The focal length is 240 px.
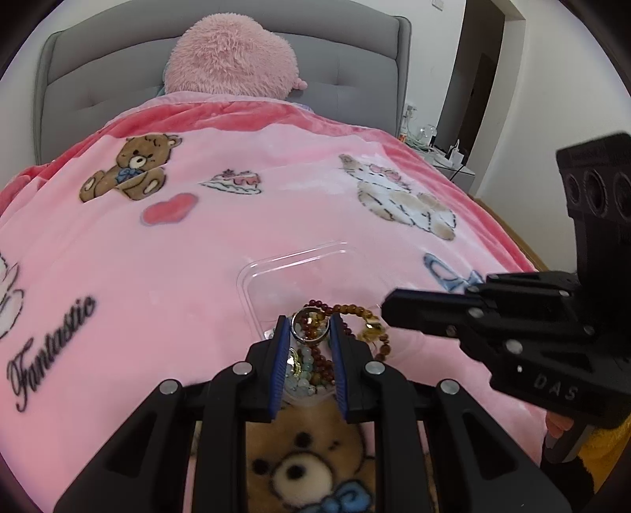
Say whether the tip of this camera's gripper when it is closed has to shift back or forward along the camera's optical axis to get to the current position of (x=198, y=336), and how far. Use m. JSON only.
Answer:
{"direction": "forward", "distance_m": 0.047}

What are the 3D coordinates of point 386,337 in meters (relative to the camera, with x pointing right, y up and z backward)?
(0.051, -0.050, -0.158)

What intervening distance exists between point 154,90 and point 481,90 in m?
4.31

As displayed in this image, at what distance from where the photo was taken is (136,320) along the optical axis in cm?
16.8

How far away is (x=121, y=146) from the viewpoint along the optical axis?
329mm

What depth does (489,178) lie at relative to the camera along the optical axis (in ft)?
5.56

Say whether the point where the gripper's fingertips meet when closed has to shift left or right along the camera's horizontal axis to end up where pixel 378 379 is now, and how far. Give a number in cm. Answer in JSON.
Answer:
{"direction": "right", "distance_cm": 2.2}

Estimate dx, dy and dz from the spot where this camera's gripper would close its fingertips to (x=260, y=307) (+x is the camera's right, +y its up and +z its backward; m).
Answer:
(-0.046, -0.002, -0.080)

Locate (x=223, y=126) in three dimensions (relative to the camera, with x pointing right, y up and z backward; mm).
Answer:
(-194, 302, -438)

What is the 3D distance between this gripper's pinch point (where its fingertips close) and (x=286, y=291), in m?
0.10

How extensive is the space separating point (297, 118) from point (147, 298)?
1.713 feet

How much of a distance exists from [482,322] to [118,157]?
1.825ft

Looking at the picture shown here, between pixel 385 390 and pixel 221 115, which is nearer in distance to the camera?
pixel 385 390

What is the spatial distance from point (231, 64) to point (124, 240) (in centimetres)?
56.3

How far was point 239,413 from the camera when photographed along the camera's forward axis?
61 mm

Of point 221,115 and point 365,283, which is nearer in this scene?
point 365,283

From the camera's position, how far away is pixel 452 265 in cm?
29.7

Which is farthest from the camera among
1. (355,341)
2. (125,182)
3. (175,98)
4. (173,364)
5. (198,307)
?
(175,98)

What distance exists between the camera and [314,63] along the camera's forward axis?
0.62 metres

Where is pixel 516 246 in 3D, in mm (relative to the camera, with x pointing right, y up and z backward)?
(477, 45, -418)

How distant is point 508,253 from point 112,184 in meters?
0.78

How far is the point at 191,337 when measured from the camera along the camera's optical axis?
0.577ft

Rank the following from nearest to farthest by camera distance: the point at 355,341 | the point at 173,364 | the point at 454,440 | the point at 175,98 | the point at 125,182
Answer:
1. the point at 454,440
2. the point at 355,341
3. the point at 173,364
4. the point at 125,182
5. the point at 175,98

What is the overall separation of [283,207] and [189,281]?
0.525 ft

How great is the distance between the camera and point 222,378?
0.07 metres

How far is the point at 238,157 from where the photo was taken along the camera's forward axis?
1.318 ft

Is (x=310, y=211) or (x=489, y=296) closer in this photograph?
(x=489, y=296)
